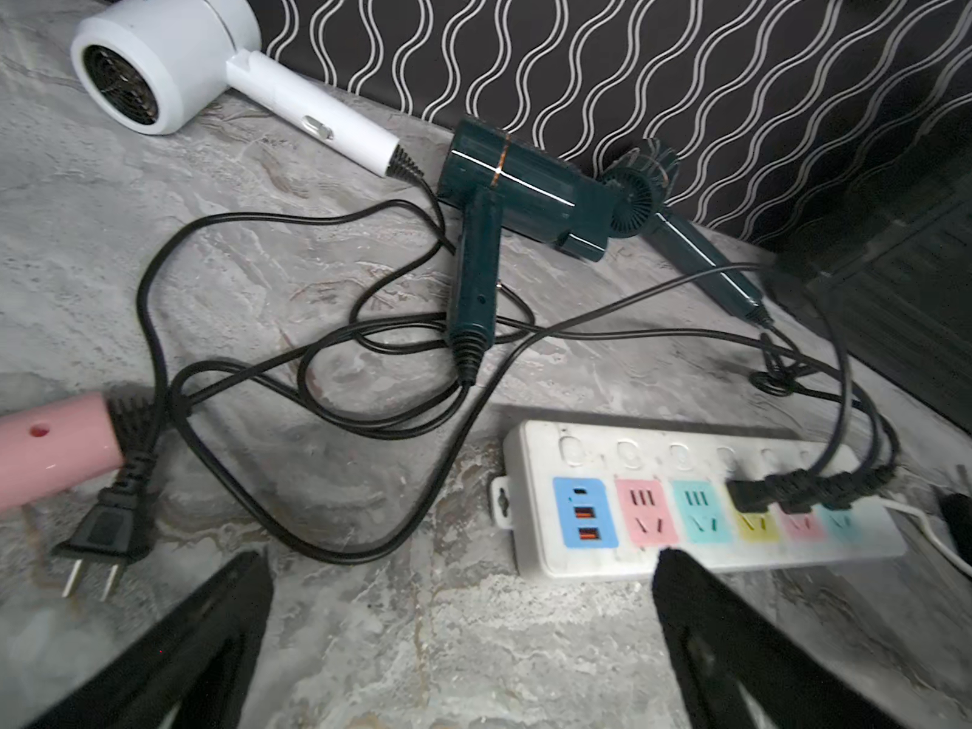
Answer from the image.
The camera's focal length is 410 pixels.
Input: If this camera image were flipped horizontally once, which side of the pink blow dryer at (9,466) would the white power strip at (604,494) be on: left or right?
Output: left
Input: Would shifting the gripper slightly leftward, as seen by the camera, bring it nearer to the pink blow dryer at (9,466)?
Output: yes
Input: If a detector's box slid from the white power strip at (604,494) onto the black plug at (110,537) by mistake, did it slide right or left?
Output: left
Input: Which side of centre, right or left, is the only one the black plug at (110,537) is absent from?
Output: right
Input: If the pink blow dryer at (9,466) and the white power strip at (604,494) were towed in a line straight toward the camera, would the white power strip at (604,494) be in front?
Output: no
